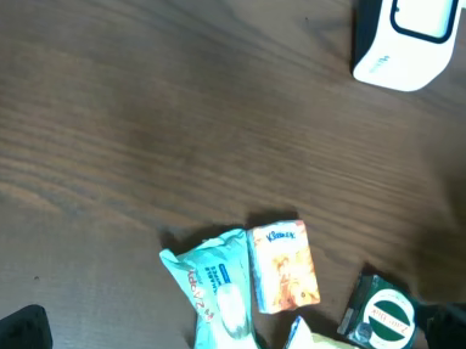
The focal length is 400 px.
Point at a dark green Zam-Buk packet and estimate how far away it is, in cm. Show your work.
Location: (376, 327)
Opposite edges: (349, 304), (415, 332)
Size in pixels = √((415 − 349)² + (332 − 304)²) = 72 px
Real size ≈ 6.4 cm
Distance = focal length × real size ÷ size in pixels = 400 × 6.4 ÷ 72 = 35.6 cm
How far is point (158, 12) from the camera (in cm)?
38.5
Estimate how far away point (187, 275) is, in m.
0.311
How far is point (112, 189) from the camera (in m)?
0.342
